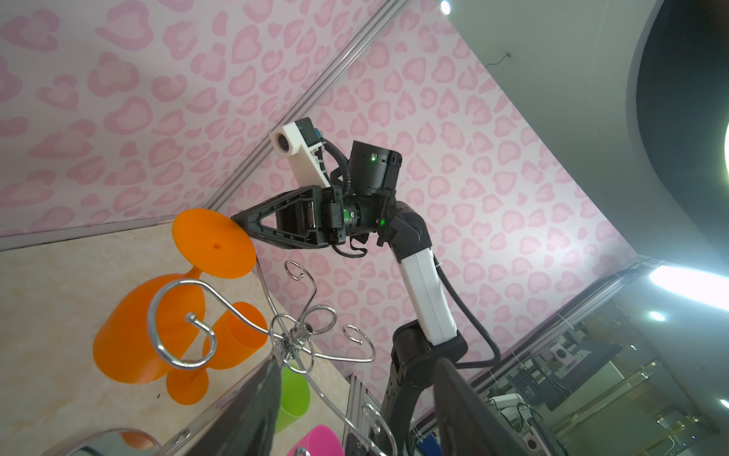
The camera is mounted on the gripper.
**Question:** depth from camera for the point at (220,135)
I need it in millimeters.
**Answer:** The camera is separated from the point at (220,135) by 629 mm.

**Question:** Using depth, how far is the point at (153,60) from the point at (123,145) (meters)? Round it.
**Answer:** Going straight from the point at (153,60) to the point at (123,145) covers 0.16 m.

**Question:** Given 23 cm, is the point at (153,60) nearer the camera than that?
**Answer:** No

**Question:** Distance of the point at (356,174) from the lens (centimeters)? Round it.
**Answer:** The point at (356,174) is at a depth of 35 cm.

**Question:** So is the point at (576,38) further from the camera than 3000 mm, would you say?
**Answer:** No

